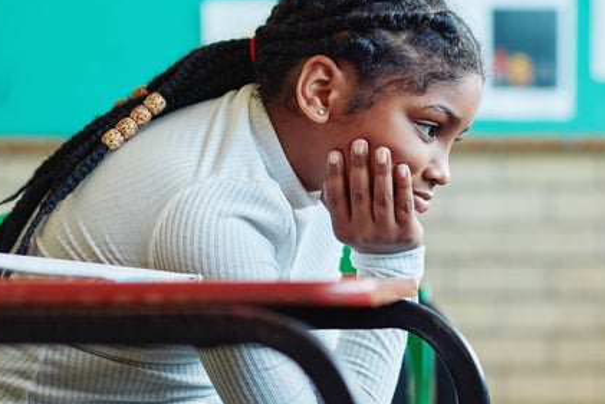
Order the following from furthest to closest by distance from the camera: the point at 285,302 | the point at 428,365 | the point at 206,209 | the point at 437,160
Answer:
1. the point at 428,365
2. the point at 437,160
3. the point at 206,209
4. the point at 285,302

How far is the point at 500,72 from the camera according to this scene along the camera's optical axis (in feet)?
9.99

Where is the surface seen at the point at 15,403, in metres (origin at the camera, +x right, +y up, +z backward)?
(-0.25, -0.17, -1.23)

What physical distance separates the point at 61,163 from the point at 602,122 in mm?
1900

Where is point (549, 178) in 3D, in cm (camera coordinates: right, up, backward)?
(54, 5, -305)

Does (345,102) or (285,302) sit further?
(345,102)

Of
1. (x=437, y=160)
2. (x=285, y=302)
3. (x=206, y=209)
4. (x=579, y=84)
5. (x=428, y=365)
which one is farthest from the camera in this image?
(x=579, y=84)

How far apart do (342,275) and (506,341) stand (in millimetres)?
1425

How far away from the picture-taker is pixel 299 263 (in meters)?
1.40

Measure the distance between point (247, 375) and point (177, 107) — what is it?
38cm

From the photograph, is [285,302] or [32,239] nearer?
[285,302]

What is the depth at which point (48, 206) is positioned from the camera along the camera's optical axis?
1314mm

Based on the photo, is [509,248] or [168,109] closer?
[168,109]

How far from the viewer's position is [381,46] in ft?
4.41

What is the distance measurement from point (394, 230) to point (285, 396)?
0.19 meters

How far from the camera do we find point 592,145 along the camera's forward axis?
3029mm

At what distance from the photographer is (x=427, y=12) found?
4.47 ft

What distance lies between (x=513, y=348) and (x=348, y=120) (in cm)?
182

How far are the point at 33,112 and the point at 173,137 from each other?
1947 mm

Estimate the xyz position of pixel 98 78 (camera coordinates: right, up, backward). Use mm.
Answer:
(-447, 271, -3155)

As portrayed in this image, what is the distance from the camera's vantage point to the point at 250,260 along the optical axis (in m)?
1.15

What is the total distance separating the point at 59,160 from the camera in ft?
4.48

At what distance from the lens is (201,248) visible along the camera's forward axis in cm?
113
